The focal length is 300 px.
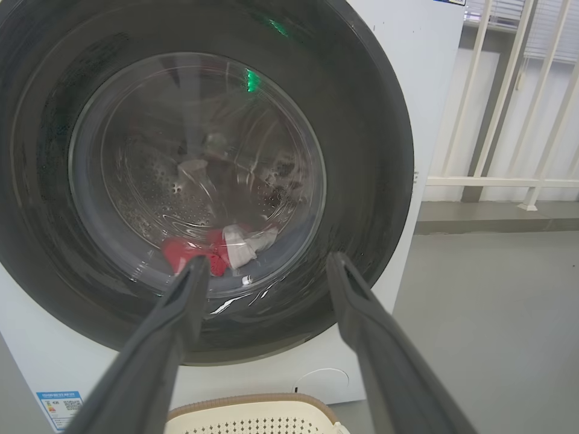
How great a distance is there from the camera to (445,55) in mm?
346

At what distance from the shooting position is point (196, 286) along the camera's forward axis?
3.41 inches

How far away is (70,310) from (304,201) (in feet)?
1.08

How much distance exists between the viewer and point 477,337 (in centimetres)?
80.4

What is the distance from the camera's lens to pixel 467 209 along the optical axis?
1592 mm

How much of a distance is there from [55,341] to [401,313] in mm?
841

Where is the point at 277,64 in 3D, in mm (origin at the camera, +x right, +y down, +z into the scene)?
(-12, -150, 297)

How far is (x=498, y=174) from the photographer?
66.37 inches

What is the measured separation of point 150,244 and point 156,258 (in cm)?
2.7

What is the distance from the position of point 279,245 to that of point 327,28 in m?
0.28

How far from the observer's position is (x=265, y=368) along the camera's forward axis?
1.592 feet

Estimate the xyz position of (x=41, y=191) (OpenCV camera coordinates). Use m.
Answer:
(-0.272, -0.028, 0.308)

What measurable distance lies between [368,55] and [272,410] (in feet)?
1.66

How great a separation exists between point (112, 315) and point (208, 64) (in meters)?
0.32

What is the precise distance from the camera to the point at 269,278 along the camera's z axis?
0.42 metres

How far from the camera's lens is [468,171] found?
5.554 feet

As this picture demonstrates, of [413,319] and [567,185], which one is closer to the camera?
[413,319]

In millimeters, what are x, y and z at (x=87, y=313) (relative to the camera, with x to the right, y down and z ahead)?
(-254, 121, 351)

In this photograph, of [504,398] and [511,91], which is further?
[511,91]

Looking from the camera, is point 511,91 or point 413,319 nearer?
point 413,319

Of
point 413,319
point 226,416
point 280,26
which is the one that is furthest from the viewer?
point 413,319

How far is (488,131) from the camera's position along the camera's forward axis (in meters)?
1.55

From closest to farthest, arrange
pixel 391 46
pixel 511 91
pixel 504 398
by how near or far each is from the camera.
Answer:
pixel 391 46 → pixel 504 398 → pixel 511 91
